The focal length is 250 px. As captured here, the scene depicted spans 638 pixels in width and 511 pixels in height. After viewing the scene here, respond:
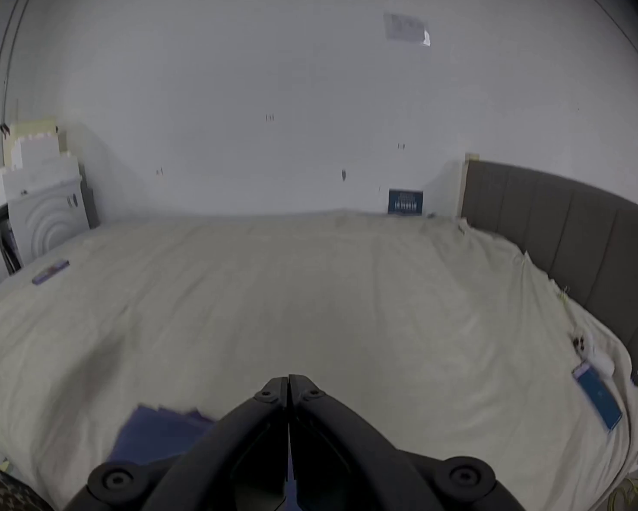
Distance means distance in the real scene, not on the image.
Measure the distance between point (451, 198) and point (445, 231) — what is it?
1.438ft

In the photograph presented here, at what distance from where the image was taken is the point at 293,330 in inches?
15.09

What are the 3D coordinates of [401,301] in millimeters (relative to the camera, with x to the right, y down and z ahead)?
(161, 88, 456)

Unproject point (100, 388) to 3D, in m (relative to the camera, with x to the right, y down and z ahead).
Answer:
(-0.315, 0.191, 0.223)

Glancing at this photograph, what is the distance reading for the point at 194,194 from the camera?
1168 millimetres

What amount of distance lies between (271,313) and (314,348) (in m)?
0.111

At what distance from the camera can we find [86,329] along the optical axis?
0.320 m

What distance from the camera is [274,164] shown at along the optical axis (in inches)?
43.83

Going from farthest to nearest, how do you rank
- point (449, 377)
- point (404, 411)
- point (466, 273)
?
point (466, 273), point (449, 377), point (404, 411)

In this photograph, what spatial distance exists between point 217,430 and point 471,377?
36.4 centimetres

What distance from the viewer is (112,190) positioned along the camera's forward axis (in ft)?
3.754

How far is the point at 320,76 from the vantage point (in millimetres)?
944

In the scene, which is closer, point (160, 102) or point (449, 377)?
point (449, 377)

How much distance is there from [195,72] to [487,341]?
150.0cm

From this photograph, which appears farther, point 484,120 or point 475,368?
point 484,120

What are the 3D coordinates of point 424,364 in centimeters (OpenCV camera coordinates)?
(15.9, 15.5, 31.8)

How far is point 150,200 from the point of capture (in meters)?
1.177

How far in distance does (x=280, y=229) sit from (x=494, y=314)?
0.704 m

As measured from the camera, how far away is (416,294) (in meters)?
0.476

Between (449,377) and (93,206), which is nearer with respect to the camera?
(449,377)

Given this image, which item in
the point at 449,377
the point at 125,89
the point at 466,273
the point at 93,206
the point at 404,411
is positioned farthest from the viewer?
the point at 93,206

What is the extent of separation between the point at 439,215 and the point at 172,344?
126.7cm

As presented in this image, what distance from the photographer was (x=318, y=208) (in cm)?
119.6
